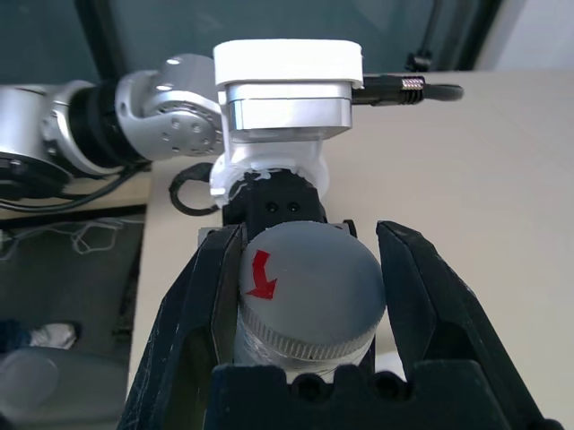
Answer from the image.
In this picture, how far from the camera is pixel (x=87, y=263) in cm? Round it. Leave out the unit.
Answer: 104
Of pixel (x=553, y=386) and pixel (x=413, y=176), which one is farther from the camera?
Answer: pixel (x=413, y=176)
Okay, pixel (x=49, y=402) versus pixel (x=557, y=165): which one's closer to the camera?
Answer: pixel (x=49, y=402)
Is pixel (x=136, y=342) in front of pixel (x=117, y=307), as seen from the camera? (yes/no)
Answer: yes
